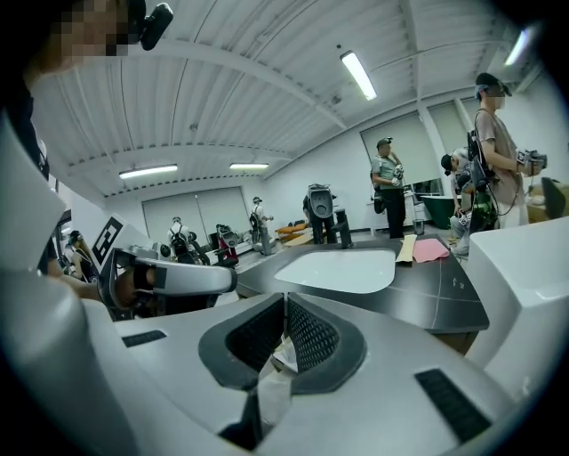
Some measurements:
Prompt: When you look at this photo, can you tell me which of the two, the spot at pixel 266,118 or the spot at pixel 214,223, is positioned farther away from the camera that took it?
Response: The spot at pixel 214,223.

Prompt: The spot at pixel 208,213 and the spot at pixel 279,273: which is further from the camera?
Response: The spot at pixel 208,213.

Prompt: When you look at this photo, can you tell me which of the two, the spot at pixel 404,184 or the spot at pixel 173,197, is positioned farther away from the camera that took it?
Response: The spot at pixel 173,197.

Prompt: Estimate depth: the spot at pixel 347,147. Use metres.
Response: Approx. 3.20 metres.

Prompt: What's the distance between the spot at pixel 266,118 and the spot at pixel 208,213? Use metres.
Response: Approx. 3.49 metres.

